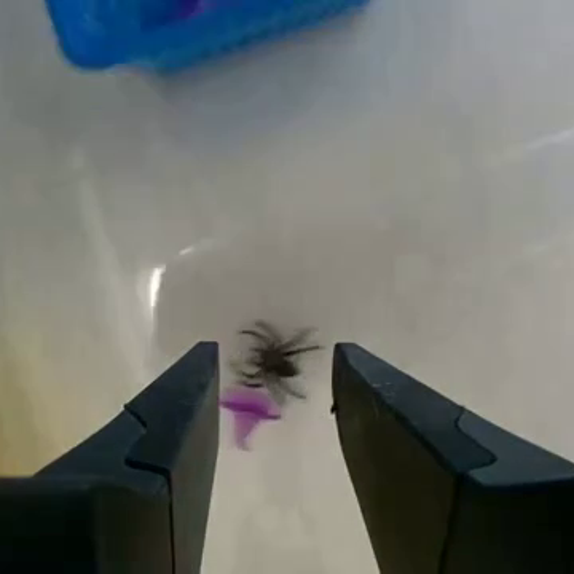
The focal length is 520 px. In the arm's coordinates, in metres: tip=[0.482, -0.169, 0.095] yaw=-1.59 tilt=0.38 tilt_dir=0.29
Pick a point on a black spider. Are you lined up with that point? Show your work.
Black spider: at (276, 354)
Going straight down, the gripper lands at: (294, 333)
Gap right in the image ~ -0.007 m
Gap up in the image ~ -0.008 m
Image right, in the arm's axes = (cos(yaw), sin(yaw)) = (cos(-1.59), sin(-1.59)) = (-0.019, -1.000)
Image up, in the arm's axes = (-sin(yaw), cos(yaw)) = (1.000, -0.019)
Move = gap right * image right + gap up * image up = -0.007 * (-0.019, -1.000) + (-0.008) * (1.000, -0.019) = (-0.008, 0.007) m
Goal = tip + move = (0.482, -0.169) + (-0.008, 0.007) = (0.474, -0.162) m
Length of the move = sqrt((-0.008)**2 + 0.007**2) = 0.011 m
Lined up (within 0.02 m)? 0.011 < 0.02, so yes
